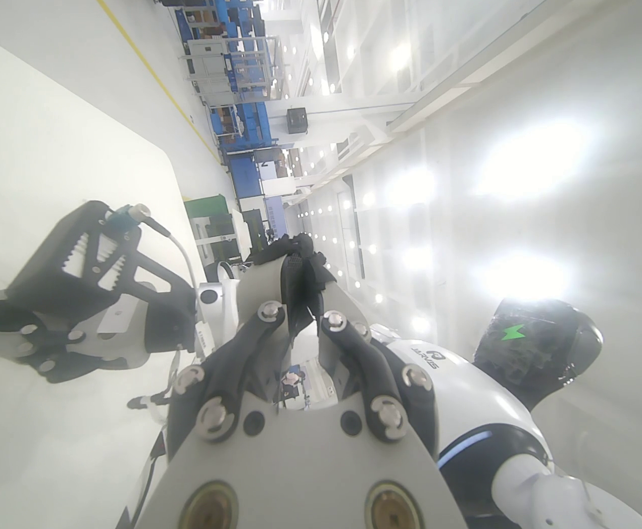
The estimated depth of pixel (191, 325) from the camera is 19.4cm.
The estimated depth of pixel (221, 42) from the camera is 397.6cm.
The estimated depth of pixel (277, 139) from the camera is 515.9cm.
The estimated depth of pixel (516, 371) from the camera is 50.1cm.
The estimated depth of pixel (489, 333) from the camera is 58.7cm.
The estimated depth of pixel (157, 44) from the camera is 265.4cm.
